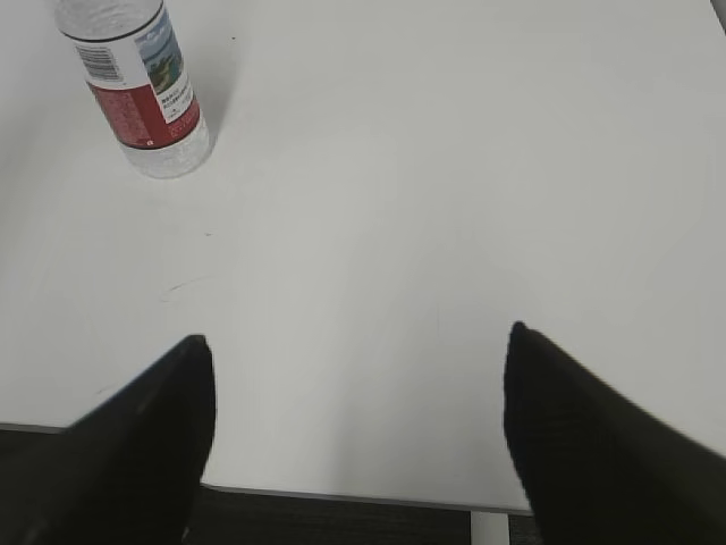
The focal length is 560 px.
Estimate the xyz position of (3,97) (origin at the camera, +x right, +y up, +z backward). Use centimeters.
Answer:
(-31.0, 13.3, -48.1)

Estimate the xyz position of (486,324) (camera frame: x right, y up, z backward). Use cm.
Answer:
(7.7, -4.6, -35.7)

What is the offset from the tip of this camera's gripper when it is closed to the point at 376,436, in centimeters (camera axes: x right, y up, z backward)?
(0.7, -8.0, -19.8)

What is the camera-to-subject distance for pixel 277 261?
38.6 centimetres

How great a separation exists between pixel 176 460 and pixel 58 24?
317 mm

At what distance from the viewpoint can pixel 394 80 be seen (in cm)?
49.0

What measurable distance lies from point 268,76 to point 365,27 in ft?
0.363

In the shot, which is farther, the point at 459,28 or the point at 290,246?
the point at 459,28

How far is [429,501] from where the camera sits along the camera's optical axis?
300 mm

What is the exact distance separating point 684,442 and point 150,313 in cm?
34.1

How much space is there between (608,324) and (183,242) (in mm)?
291

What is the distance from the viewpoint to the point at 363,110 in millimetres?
470

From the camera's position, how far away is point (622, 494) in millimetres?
72

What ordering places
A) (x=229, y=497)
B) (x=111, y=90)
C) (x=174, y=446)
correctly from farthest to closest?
(x=111, y=90) > (x=229, y=497) > (x=174, y=446)

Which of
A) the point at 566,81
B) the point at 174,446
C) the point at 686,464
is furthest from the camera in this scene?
the point at 566,81

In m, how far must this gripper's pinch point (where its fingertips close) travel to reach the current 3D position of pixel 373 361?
0.227

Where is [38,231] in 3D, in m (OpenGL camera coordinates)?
(-0.234, 0.015, -0.401)

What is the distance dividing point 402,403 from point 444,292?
0.266 ft

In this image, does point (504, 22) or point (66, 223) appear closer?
point (66, 223)

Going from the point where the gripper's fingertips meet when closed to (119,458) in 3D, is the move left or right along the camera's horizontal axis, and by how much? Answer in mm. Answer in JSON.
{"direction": "left", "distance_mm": 33}

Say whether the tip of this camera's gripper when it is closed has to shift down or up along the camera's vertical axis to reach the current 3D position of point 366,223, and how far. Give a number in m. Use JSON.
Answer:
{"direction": "up", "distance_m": 0.046}

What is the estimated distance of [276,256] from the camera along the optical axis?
38.8cm

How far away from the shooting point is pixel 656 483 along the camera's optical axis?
67mm

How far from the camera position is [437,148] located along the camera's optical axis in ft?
1.459

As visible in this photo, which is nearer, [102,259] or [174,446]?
[174,446]

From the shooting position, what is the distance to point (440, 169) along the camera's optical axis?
0.432m

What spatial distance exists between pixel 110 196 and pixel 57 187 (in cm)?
4.3
